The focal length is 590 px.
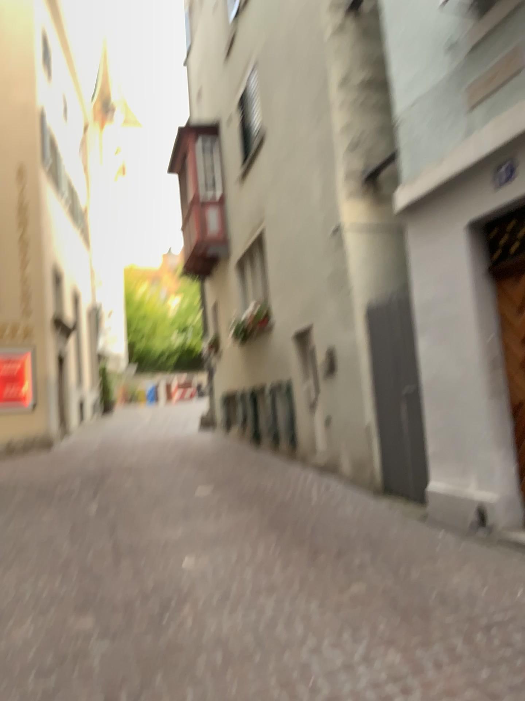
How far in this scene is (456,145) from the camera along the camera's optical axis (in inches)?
179

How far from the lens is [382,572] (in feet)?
12.8

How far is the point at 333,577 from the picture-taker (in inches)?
153

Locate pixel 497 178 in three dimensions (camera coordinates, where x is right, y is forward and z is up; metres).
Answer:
(1.69, 4.27, 1.23)

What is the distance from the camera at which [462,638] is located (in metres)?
2.94

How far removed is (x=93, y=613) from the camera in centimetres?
363

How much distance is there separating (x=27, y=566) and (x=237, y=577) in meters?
1.68

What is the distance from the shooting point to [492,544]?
14.1 feet

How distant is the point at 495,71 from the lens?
4.22m

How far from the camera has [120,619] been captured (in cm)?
354

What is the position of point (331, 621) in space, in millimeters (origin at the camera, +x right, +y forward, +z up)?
(370, 3250, -1502)

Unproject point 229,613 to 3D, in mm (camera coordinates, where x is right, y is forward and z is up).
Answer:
(-200, 3488, -1563)

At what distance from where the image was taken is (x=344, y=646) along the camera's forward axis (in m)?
2.96

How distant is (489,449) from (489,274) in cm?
134
